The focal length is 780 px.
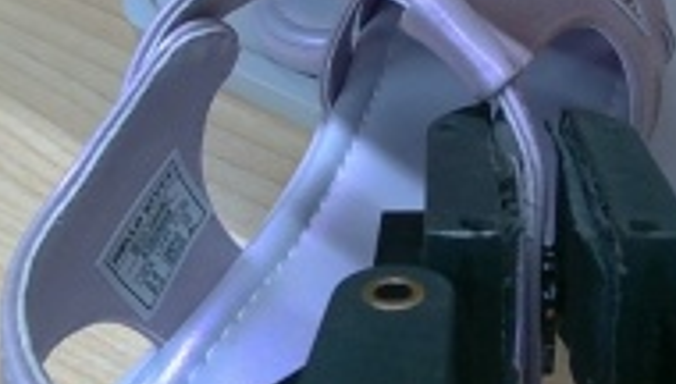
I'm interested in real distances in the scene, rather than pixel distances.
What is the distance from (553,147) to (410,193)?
5.1 cm

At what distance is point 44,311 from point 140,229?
0.025 m

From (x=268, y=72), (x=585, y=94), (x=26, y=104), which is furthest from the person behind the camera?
(x=26, y=104)

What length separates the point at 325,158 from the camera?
0.157 m

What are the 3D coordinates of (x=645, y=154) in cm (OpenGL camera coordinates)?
(3.6, 0.4, -8.7)

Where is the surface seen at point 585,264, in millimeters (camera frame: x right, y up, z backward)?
(26, -8, -79)

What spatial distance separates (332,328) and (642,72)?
0.300 ft

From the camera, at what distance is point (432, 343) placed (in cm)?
6.4

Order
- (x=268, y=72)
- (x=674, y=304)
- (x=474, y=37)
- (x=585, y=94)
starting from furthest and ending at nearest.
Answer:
(x=268, y=72) > (x=585, y=94) > (x=474, y=37) > (x=674, y=304)

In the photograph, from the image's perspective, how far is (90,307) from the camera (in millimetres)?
119

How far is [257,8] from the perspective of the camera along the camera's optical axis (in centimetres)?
23.3

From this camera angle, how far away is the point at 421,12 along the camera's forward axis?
0.105m

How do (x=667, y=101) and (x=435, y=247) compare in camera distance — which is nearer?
(x=435, y=247)

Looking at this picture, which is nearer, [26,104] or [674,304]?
[674,304]

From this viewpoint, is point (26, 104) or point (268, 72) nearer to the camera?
point (268, 72)

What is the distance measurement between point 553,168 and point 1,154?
0.204 metres

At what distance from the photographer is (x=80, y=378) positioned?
7.95 inches

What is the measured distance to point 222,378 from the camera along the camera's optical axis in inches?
5.44

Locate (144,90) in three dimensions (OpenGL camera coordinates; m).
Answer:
(-0.028, 0.015, -0.118)

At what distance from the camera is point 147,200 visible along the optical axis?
129 mm

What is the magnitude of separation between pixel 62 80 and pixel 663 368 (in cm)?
23.4

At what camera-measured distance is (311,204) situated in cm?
15.7

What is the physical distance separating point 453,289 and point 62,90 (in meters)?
0.220
